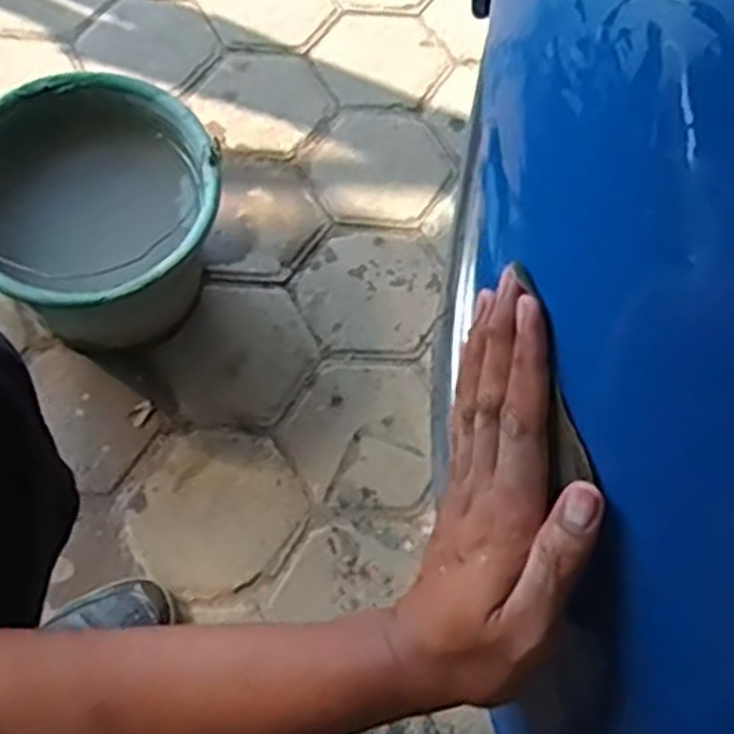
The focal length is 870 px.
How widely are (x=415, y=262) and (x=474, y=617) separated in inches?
30.62

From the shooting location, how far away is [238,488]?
39.50 inches

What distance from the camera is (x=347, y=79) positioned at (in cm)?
128.3

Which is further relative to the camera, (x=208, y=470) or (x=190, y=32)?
(x=190, y=32)

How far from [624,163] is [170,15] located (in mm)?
1109

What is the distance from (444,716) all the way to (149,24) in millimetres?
1046

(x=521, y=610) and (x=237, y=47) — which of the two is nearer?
(x=521, y=610)

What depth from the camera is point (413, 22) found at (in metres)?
1.330

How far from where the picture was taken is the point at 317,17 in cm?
133.6

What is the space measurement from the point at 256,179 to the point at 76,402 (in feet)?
1.287

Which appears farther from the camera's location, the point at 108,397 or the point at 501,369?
the point at 108,397

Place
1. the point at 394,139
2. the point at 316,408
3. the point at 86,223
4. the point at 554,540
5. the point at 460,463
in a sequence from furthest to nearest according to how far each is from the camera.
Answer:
the point at 394,139 > the point at 316,408 > the point at 86,223 > the point at 460,463 > the point at 554,540

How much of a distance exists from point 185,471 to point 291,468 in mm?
122

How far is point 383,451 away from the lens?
103.1cm

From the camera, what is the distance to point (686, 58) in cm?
36.0

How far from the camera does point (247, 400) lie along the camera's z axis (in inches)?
41.10

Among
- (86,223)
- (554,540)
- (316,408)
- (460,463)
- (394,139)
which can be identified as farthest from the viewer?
(394,139)

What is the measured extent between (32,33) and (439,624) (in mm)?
1170

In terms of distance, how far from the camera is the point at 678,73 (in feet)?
1.188

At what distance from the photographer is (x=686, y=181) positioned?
0.373m

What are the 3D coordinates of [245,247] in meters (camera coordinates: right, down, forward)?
(-0.160, -0.159, 1.143)

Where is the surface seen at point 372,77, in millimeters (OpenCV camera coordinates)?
(8, -430, 1281)

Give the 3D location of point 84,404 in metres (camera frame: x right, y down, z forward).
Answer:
(-0.335, 0.044, 1.029)
